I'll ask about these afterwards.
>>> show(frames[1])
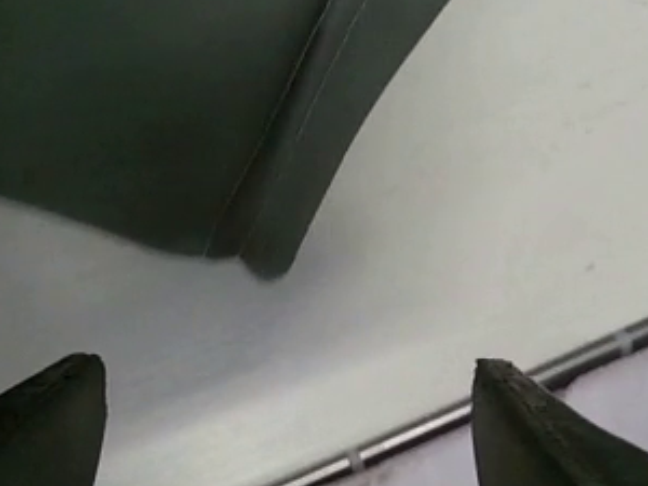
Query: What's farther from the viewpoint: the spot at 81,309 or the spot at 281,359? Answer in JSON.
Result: {"value": "spot at 281,359"}
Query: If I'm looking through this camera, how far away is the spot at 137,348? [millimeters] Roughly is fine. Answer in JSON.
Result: {"value_mm": 196}
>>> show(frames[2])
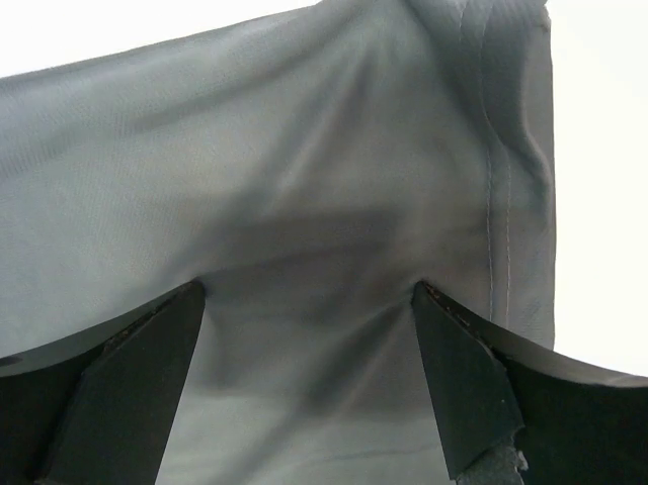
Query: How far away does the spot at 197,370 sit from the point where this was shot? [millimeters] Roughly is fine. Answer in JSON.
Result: {"value_mm": 165}
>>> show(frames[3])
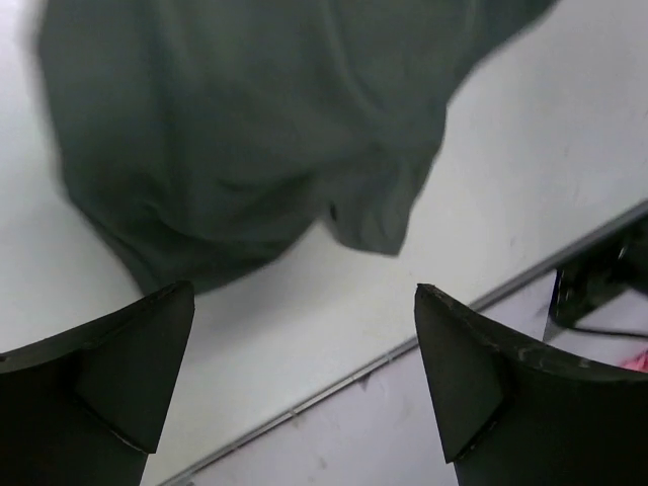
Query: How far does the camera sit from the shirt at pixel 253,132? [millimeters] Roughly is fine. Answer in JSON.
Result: {"value_mm": 207}
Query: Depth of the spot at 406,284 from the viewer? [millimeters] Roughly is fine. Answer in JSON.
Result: {"value_mm": 325}
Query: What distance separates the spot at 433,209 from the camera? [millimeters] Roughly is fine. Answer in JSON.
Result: {"value_mm": 303}
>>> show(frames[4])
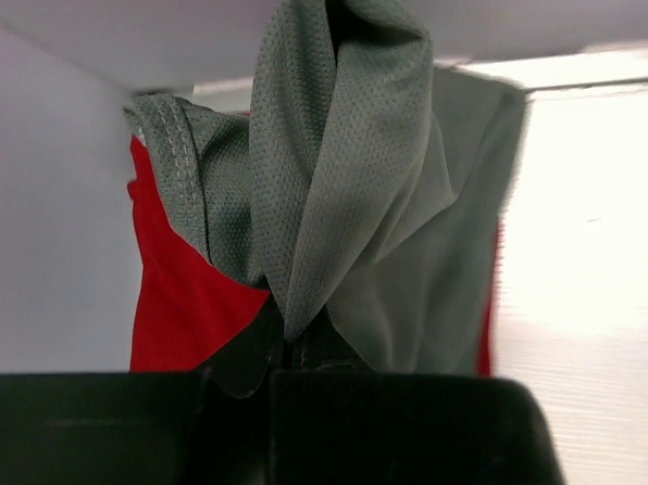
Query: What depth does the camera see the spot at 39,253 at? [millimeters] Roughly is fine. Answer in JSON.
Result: {"value_mm": 296}
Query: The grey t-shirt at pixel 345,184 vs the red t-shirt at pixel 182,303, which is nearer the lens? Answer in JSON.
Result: {"value": "grey t-shirt"}
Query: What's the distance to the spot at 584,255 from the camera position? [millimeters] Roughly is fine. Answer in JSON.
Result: {"value_mm": 278}
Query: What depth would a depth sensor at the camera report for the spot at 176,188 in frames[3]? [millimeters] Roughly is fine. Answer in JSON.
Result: {"value_mm": 203}
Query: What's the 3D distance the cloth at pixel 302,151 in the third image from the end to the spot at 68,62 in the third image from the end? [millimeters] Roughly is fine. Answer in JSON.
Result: {"value_mm": 81}
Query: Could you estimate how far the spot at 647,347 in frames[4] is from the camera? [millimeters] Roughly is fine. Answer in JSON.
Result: {"value_mm": 265}
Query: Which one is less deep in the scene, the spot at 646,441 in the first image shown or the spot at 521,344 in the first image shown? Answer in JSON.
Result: {"value": "spot at 521,344 in the first image shown"}
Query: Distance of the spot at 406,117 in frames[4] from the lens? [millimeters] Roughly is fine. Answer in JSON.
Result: {"value_mm": 123}
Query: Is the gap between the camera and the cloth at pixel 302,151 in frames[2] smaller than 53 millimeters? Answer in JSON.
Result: {"value": false}
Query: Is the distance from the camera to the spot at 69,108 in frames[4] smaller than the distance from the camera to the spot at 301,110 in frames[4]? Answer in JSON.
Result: {"value": false}
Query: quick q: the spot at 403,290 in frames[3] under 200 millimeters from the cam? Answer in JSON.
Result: {"value": false}
